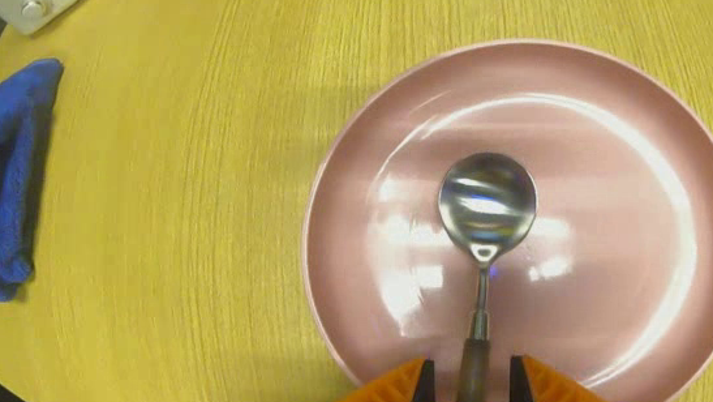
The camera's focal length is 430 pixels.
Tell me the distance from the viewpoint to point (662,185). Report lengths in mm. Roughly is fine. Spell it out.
One hundred fifty-six millimetres

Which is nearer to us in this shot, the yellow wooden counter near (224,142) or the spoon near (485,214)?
The spoon

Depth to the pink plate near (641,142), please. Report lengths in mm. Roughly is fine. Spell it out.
One hundred fifty-nine millimetres

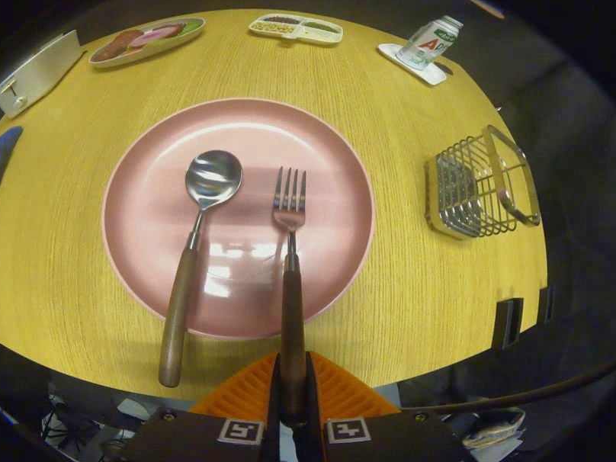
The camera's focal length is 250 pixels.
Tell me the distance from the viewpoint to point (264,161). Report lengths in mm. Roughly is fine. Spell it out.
One hundred seventy-nine millimetres

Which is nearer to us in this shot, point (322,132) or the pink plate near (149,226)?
The pink plate near (149,226)

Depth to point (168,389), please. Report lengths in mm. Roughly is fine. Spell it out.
One hundred twenty-four millimetres

